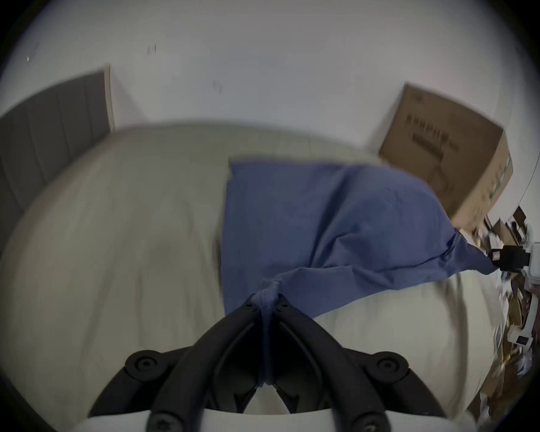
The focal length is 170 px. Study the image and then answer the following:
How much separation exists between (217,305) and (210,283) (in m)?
0.03

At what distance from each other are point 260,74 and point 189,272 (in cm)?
78.1

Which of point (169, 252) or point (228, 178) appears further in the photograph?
point (228, 178)

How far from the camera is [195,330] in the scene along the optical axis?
132 mm

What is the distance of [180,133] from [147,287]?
539mm

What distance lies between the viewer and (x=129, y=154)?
0.36 m

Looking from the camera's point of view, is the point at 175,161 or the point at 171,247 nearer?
the point at 171,247

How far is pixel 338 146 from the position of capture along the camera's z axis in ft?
2.20

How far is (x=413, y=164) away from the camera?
0.61 meters

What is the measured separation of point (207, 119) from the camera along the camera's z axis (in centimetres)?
66.1

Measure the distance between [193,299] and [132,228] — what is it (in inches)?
5.89

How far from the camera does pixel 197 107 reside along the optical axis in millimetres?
644

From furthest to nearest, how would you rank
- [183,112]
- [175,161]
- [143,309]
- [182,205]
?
[183,112] → [175,161] → [182,205] → [143,309]

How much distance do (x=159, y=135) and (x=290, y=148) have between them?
45.1cm

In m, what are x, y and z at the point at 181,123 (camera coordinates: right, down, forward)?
(-0.366, -0.388, 0.592)

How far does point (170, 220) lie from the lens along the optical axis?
0.23m

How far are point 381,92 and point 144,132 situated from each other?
3.633 feet

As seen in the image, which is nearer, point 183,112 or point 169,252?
point 169,252

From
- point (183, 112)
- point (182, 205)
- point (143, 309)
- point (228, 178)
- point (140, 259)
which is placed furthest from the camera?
point (183, 112)

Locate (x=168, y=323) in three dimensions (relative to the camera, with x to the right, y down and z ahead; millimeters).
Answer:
(-101, 107, 130)

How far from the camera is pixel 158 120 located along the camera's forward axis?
0.64 m

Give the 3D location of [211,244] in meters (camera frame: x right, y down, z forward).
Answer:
(-0.075, 0.036, 0.213)

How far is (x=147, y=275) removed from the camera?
0.16m
